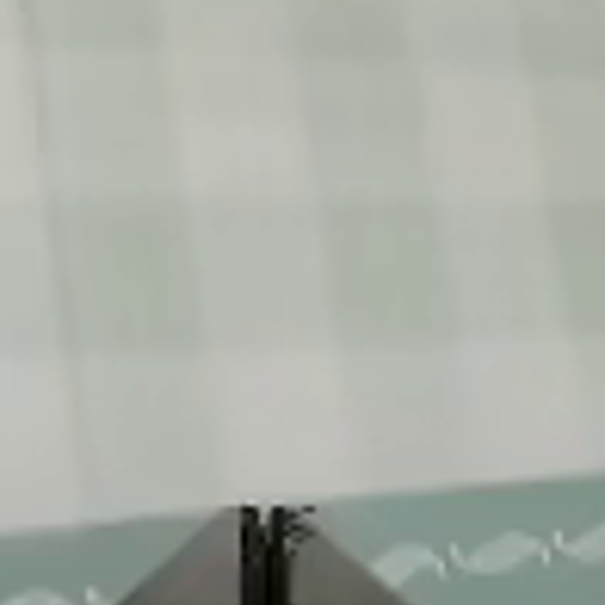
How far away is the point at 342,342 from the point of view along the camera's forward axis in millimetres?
392

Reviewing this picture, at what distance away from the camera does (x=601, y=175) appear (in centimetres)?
44.5

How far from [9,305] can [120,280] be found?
29 mm

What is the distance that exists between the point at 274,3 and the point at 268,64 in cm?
1.8

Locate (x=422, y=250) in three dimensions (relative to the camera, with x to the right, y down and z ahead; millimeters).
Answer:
(33, -14, 410)

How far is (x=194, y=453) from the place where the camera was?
0.366 metres

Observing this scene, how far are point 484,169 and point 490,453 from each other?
8.2cm

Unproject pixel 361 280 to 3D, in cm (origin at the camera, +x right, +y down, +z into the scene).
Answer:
(1.6, -0.6, 39.9)

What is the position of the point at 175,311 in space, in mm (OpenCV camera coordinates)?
(-32, 2, 372)

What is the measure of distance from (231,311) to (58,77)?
0.240 ft

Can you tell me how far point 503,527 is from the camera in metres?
0.401

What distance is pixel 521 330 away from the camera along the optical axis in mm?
419

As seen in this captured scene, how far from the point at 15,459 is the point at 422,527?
111mm

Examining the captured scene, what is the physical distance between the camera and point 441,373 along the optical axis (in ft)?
1.323

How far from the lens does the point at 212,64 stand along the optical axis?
0.392 metres

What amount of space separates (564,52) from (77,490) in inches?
8.05

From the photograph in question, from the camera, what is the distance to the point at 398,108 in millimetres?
417

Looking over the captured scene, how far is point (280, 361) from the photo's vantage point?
38.2cm
